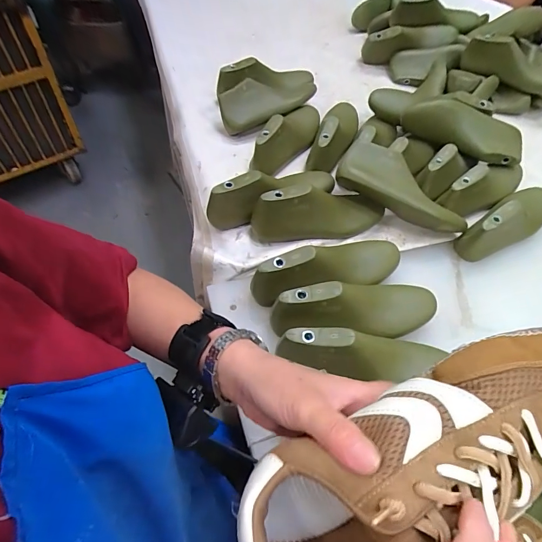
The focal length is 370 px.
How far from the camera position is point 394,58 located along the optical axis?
96.0 centimetres

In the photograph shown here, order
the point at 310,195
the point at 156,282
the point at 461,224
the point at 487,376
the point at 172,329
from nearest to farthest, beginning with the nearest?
the point at 487,376, the point at 172,329, the point at 156,282, the point at 310,195, the point at 461,224

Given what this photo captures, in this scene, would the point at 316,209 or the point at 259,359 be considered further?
the point at 316,209

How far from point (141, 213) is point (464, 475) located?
1.582 meters

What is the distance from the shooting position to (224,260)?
581 millimetres

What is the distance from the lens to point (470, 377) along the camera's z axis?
0.686 ft

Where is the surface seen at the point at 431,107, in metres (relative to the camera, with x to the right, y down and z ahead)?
(0.319, -0.326, 0.730)

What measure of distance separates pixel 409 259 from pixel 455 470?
1.595ft

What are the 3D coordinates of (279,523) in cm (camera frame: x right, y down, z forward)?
(0.6, 16.8, 24.4)

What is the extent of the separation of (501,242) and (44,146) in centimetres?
159.6

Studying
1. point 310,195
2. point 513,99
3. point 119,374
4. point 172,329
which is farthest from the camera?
point 513,99

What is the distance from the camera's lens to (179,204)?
162.6cm

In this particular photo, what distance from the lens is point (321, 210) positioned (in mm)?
614

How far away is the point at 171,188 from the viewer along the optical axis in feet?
5.667

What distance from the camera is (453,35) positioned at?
3.141 ft

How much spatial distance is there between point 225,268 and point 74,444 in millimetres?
404

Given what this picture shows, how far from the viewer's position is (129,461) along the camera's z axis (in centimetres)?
22.4

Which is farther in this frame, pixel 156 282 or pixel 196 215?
pixel 196 215

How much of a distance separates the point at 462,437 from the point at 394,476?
0.138 ft

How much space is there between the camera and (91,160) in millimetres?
1682

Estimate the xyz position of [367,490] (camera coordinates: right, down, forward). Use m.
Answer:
(0.049, 0.111, 0.186)

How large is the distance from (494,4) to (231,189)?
140.3 cm

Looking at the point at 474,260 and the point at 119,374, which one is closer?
the point at 119,374
